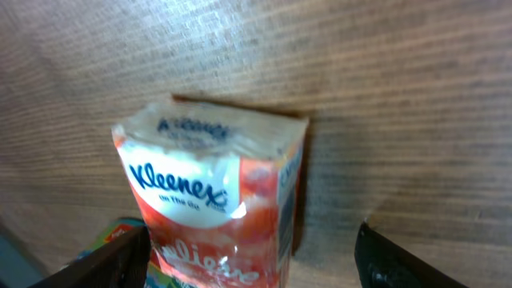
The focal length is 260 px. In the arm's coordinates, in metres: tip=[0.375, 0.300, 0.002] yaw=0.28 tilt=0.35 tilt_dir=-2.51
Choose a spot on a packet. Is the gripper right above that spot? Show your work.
Packet: pixel (210, 155)
Where the gripper would land: (252, 238)
Gap right in the image ≈ -0.006 m
Gap up in the image ≈ 0.043 m
Image right, in the arm's axes = (cos(yaw), sin(yaw)) = (cos(0.28), sin(0.28)) = (0.961, 0.276)
Image up, in the arm's axes = (-sin(yaw), cos(yaw)) = (-0.276, 0.961)
Move = gap right × image right + gap up × image up = -0.006 × (0.961, 0.276) + 0.043 × (-0.276, 0.961) = (-0.018, 0.040) m
New position = tip + move = (0.375, 0.300) + (-0.018, 0.040) = (0.357, 0.340) m
Distance to move = √((-0.018)² + 0.040²) = 0.044 m
Lined up (within 0.02 m)? 0.044 ≥ 0.02, so no
